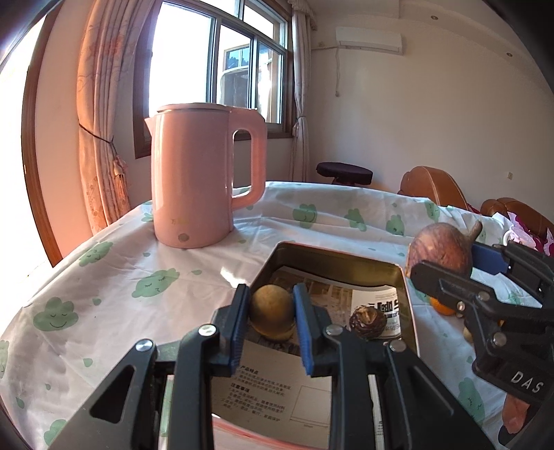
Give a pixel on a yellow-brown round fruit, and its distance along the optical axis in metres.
<271, 311>, 0.103 m
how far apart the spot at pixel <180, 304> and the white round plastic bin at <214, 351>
I don't see the white round plastic bin anywhere in the frame.
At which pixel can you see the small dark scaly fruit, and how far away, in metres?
<368, 323>, 0.169 m
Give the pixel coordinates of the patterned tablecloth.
<104, 294>
